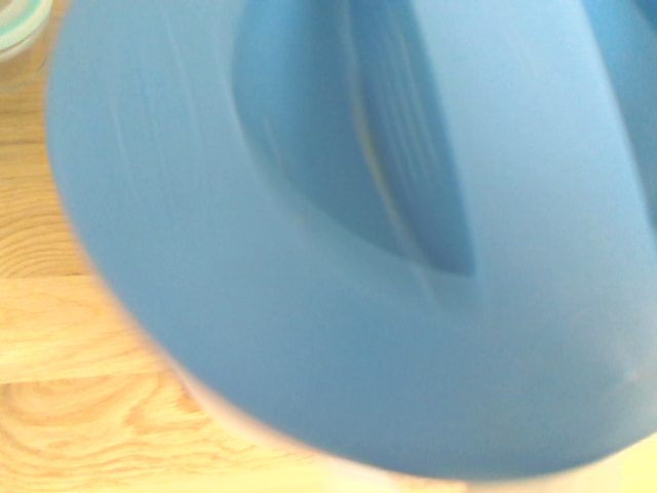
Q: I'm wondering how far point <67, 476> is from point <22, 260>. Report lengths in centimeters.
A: roughly 10.9 centimeters
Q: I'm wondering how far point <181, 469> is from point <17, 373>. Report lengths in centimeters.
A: roughly 9.2 centimeters
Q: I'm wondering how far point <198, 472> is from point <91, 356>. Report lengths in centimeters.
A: roughly 7.8 centimeters
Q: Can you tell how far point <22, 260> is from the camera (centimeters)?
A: Somewhere near 32.0 centimeters.
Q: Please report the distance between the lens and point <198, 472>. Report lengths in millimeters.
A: Its depth is about 307 millimeters.
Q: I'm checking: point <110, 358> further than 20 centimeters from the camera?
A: yes
